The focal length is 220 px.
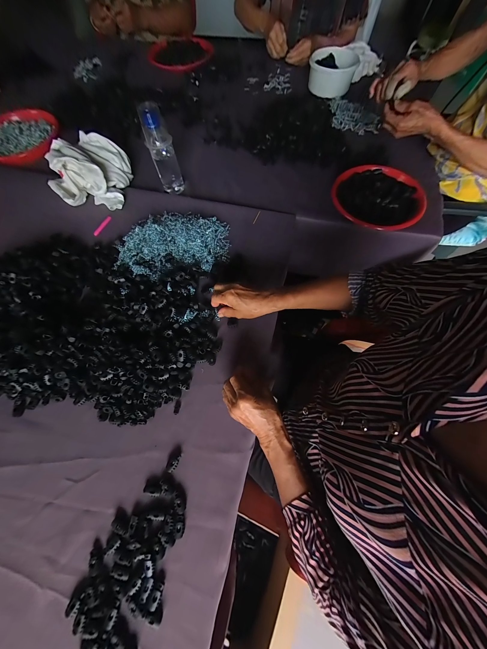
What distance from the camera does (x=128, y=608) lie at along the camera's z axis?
0.300m

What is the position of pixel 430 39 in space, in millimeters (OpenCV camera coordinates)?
(1321, -2011, 1527)

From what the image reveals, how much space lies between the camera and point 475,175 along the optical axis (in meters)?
0.578

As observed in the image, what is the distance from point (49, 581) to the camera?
0.314 metres

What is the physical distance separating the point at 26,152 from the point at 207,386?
94.6 cm

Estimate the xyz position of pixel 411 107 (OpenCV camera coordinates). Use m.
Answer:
(0.412, -0.533, 0.532)

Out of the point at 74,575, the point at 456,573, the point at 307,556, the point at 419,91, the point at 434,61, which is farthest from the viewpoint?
the point at 419,91

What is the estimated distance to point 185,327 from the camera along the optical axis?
42.9cm

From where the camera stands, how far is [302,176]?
2.115 feet

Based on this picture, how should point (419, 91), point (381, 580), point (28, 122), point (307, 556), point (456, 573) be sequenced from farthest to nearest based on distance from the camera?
point (28, 122), point (419, 91), point (307, 556), point (381, 580), point (456, 573)

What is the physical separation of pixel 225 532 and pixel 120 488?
182 millimetres

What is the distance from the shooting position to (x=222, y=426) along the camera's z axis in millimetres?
385

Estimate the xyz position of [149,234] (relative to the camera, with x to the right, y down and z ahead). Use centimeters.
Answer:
(-22.6, -21.5, 51.7)

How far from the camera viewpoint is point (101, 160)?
56.1 centimetres

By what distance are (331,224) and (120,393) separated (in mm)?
633

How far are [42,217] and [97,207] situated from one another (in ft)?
0.505

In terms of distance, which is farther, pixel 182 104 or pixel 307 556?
pixel 182 104

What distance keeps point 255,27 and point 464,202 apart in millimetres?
1057

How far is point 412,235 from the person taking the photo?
1.836 ft

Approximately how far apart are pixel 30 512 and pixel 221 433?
32.3cm

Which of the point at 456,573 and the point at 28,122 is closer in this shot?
the point at 456,573

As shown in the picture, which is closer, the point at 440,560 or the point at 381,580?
the point at 440,560

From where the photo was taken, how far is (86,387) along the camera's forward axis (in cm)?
41.1
